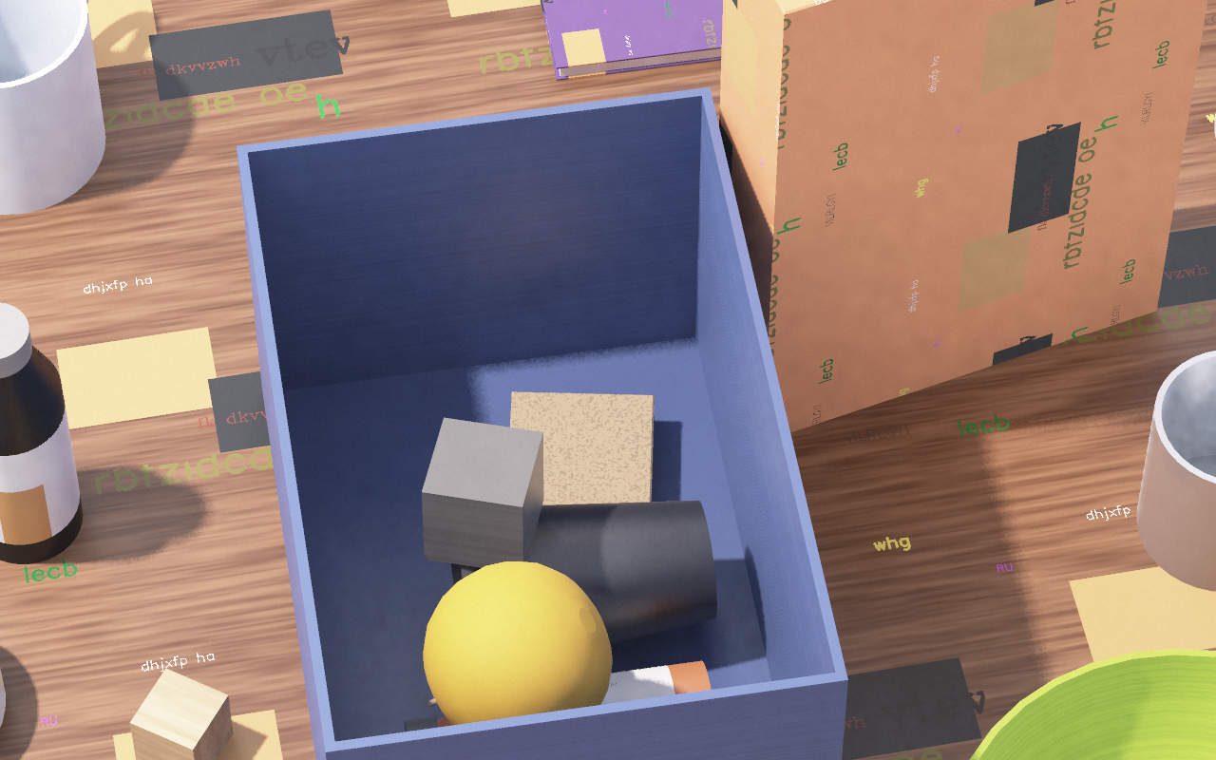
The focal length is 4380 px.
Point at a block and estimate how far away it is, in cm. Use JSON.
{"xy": [483, 494], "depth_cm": 177.9}
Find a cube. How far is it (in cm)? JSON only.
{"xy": [181, 721], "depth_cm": 181.8}
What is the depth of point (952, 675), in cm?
186.7
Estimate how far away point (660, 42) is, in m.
2.07
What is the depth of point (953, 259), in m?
1.89
